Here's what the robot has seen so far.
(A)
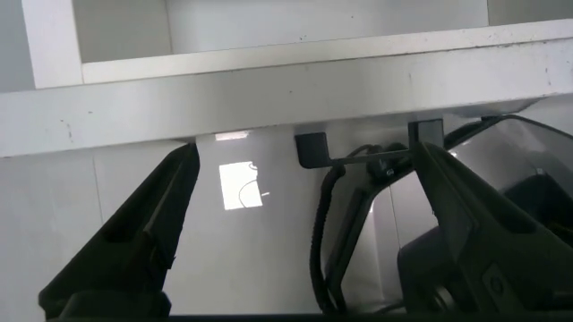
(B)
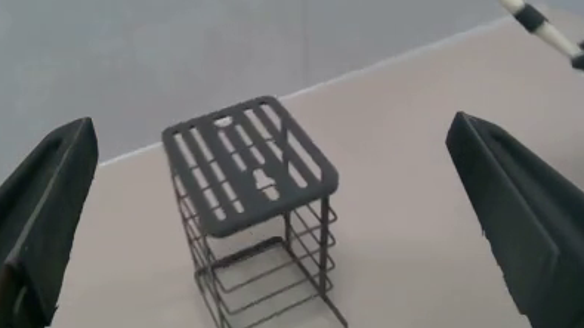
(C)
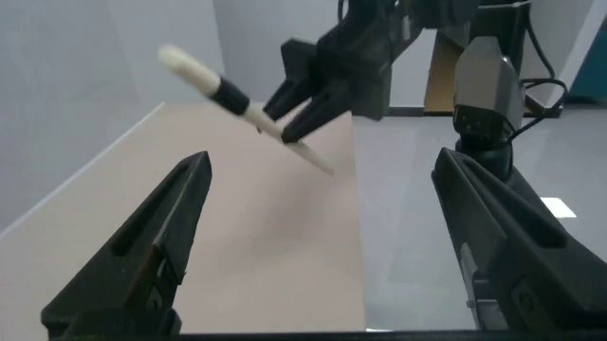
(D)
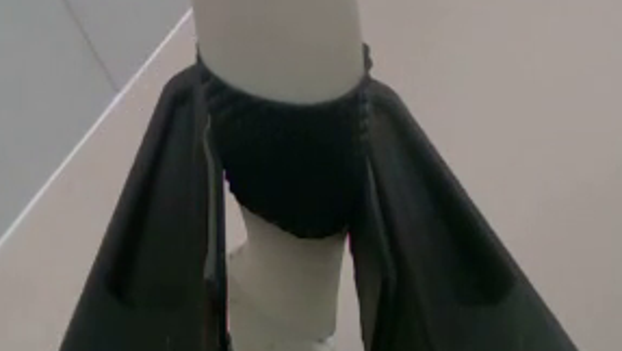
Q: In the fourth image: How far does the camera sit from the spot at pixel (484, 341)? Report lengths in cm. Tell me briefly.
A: I'd say 7.3 centimeters.
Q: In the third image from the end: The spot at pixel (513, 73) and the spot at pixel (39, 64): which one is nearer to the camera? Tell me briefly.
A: The spot at pixel (39, 64).
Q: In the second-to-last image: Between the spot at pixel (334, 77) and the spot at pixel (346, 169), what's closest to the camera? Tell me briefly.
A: The spot at pixel (334, 77) is closest.
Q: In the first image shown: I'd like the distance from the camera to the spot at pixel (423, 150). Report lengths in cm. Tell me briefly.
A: 12.0 centimeters, roughly.
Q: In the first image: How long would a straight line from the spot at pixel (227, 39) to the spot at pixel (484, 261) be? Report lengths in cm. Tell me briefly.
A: It comes to 31.2 centimeters.
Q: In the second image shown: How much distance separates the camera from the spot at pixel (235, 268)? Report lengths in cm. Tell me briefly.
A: Roughly 59.5 centimeters from the viewpoint.
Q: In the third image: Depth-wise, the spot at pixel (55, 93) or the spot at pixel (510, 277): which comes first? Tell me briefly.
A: The spot at pixel (510, 277) is closer to the camera.
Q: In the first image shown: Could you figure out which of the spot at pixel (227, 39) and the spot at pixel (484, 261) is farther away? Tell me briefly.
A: My answer is the spot at pixel (227, 39).
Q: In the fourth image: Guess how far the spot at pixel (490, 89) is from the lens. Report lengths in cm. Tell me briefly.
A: I'd estimate 58.6 centimeters.
